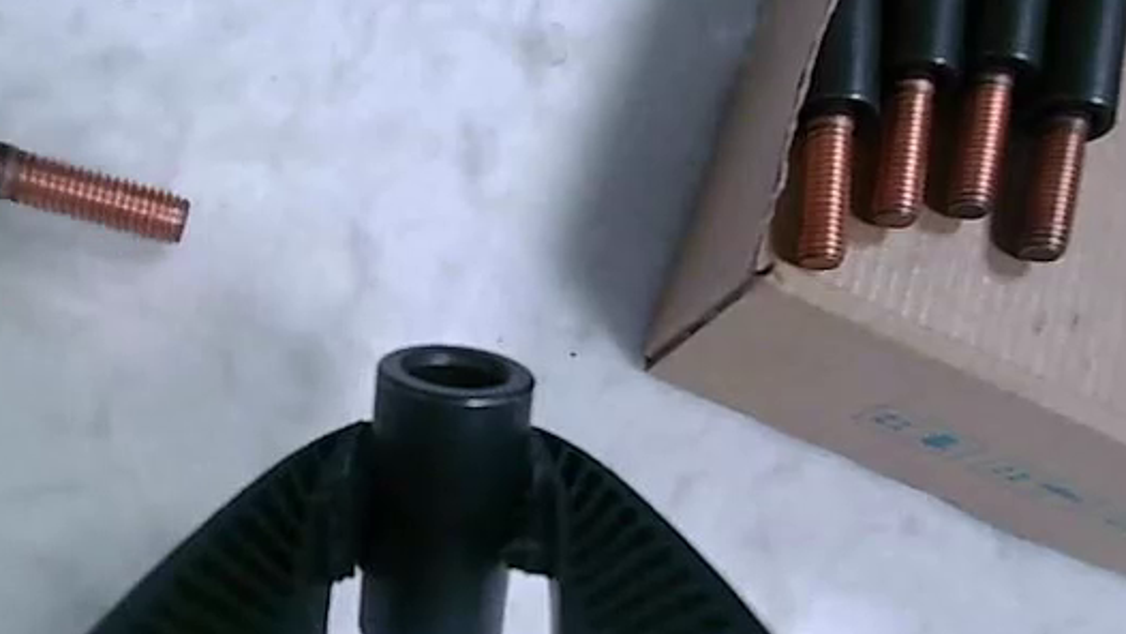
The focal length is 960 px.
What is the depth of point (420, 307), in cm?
18.9
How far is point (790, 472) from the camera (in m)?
0.186
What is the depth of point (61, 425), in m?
0.171
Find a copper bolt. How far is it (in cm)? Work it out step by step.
Position in the image: (906, 127)
Edges: (891, 228), (917, 76)
Size in pixels = sqrt((917 - 891)^2 + (228 - 76)^2) = 154 px
Real size: about 3.2 cm
Depth = focal length * real size / size in pixels = 960 * 3.2 / 154 = 19.9 cm
